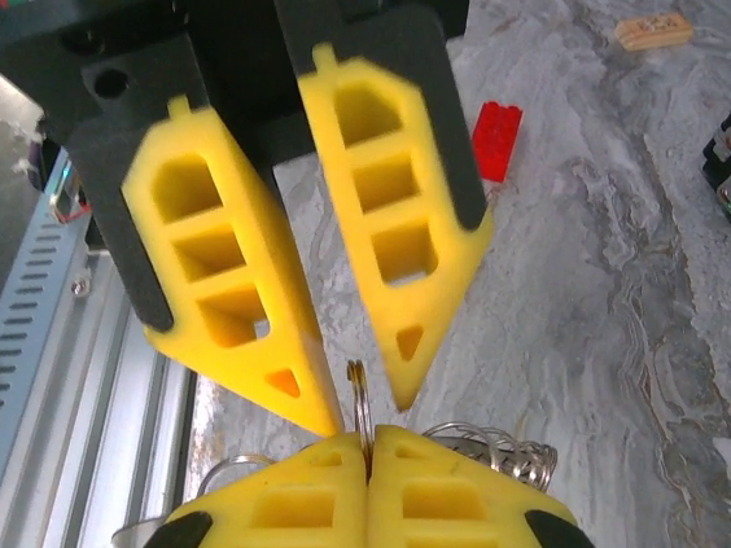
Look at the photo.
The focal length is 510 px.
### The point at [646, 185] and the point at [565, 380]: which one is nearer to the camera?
point at [565, 380]

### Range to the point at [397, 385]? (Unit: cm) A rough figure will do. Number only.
9

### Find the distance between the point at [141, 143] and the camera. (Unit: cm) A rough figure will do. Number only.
9

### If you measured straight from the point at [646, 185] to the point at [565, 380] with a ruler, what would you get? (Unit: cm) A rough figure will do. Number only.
18

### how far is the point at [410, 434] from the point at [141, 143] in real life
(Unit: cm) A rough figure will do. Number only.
7

